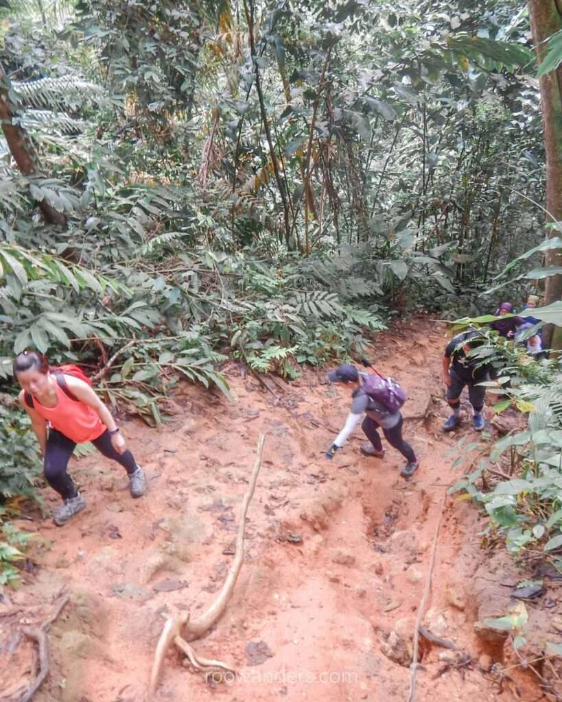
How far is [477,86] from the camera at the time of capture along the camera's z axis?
693 cm

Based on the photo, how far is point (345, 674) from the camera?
8.18ft

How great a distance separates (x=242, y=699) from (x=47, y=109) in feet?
21.9

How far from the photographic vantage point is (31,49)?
18.2 feet

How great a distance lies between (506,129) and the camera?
7965mm

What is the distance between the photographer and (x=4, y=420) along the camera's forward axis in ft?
11.3

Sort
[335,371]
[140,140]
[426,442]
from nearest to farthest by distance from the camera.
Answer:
1. [335,371]
2. [426,442]
3. [140,140]

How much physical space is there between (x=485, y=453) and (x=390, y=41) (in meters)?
5.85

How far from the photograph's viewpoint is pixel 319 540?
145 inches

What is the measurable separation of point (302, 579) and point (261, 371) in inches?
107

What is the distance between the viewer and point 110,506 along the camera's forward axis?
345 centimetres

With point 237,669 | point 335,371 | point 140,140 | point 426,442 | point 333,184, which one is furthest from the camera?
point 333,184

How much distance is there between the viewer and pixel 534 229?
26.7 feet

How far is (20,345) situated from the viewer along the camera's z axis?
3.70 metres

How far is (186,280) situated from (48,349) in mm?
1868

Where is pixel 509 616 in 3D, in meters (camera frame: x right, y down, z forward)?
(1.14, 1.32, 2.42)

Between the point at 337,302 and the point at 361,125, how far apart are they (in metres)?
2.40

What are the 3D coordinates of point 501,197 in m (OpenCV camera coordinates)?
(3.77, -2.62, 8.30)

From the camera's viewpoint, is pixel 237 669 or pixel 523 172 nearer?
pixel 237 669

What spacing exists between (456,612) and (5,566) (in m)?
2.56

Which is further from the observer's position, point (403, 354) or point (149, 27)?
point (403, 354)

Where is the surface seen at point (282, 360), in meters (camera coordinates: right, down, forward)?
(0.02, 0.11, 5.70)
